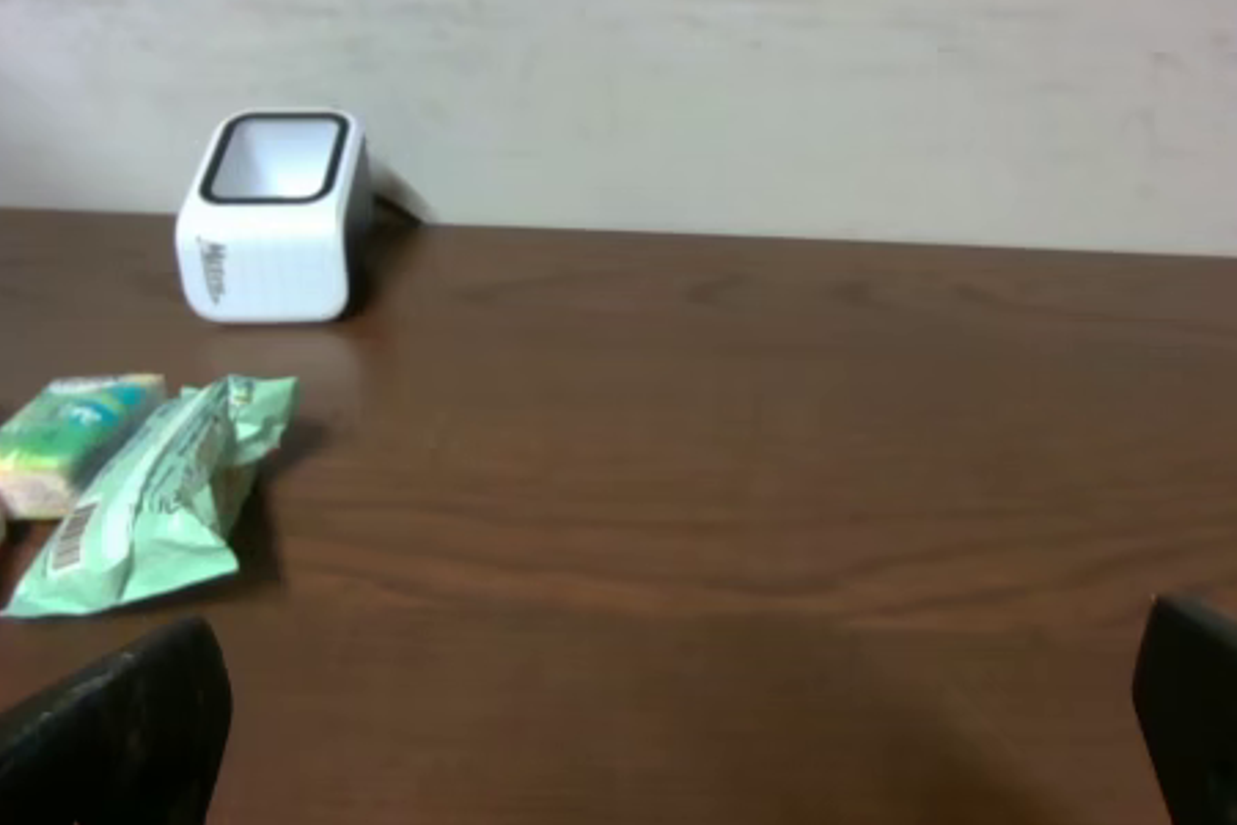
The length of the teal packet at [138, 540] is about 10.5 cm.
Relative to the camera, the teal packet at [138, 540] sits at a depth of 29.8 cm.
